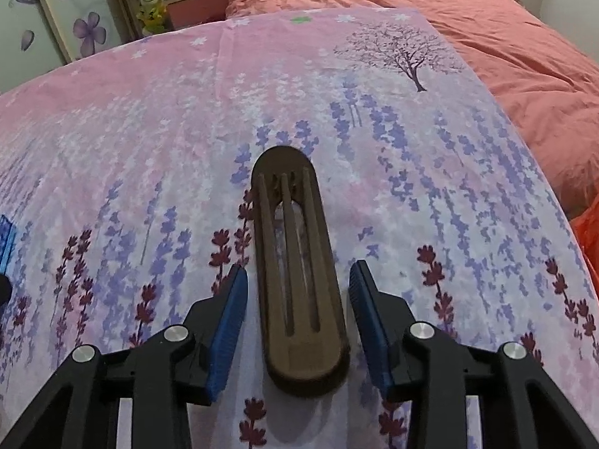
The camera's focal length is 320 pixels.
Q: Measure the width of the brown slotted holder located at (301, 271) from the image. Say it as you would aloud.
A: three centimetres
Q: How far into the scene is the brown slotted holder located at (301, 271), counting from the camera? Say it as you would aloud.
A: twelve centimetres
